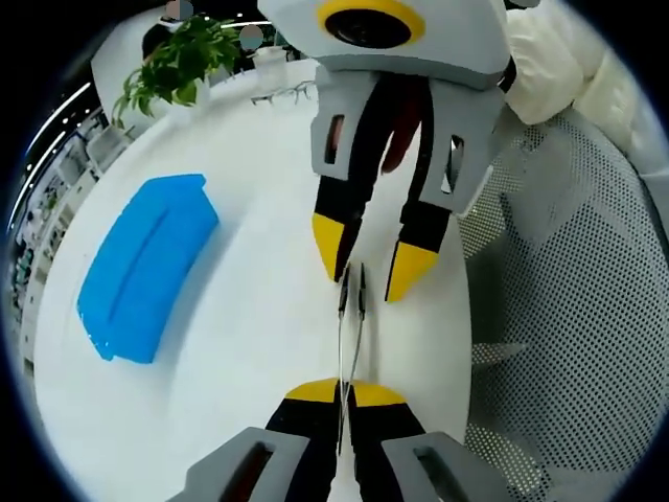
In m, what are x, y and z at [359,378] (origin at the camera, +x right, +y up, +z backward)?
(0.008, -0.065, -0.123)

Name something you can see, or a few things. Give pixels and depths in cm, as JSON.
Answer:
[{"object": "slim metal tweezers", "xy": [343, 300], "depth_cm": 14.1}]

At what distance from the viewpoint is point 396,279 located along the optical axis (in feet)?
0.396

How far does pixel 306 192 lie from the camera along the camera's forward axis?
19.9 cm

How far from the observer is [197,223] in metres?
0.159

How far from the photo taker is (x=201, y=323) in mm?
139

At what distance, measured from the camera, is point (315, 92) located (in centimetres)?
37.9

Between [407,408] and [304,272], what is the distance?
11.4 cm

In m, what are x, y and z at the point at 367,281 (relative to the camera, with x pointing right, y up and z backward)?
(0.015, -0.008, -0.154)

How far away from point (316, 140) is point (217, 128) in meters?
0.392

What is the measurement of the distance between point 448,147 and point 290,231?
0.449 feet

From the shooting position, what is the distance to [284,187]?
204 millimetres

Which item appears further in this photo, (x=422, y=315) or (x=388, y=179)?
(x=388, y=179)

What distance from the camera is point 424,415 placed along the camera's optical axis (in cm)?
10.9

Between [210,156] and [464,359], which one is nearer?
[464,359]

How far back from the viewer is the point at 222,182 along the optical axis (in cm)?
21.8

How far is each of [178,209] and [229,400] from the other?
0.147m

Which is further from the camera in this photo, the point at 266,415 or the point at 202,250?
the point at 202,250
